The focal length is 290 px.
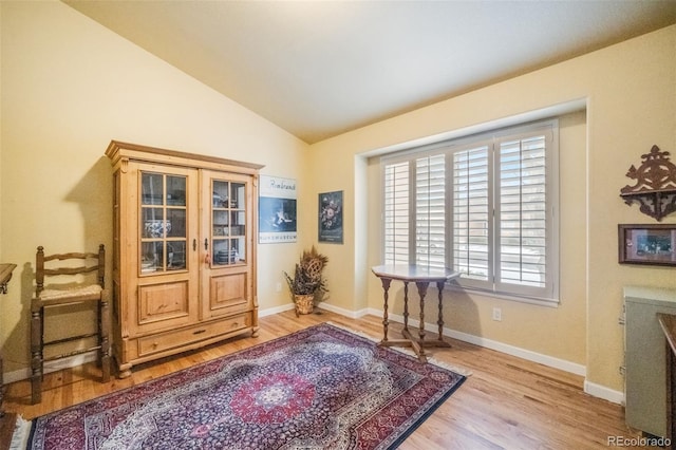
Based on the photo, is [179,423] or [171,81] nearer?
[179,423]

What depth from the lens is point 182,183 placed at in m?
2.66

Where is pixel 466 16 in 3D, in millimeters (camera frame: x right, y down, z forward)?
(888, -1443, 1992)

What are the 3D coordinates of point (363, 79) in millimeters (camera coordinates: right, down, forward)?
(254, -1428, 2832)

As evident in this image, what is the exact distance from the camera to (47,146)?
8.02 feet

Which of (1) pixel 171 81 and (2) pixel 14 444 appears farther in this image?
(1) pixel 171 81

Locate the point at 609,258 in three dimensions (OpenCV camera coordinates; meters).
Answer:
(1.91, 0.23, 2.03)

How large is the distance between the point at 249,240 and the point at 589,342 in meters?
3.05

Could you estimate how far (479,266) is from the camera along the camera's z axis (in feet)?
9.70

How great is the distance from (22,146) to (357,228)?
3.31 metres

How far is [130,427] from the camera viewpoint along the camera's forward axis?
5.70ft

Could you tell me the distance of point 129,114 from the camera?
2830mm

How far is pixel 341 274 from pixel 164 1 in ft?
11.0

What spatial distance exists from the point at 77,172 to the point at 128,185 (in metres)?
0.66

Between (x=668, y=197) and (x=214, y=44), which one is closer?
(x=668, y=197)

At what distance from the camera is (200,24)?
246 centimetres

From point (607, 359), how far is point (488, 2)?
257cm

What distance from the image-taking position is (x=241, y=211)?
309 centimetres

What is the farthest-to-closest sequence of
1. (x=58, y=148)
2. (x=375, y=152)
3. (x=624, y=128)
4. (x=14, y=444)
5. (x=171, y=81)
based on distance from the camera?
1. (x=375, y=152)
2. (x=171, y=81)
3. (x=58, y=148)
4. (x=624, y=128)
5. (x=14, y=444)

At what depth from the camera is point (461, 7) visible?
194cm

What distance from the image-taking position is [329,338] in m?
3.09

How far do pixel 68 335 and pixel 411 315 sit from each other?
11.3 ft

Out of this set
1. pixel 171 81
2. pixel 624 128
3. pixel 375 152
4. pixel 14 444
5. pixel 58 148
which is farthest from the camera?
pixel 375 152
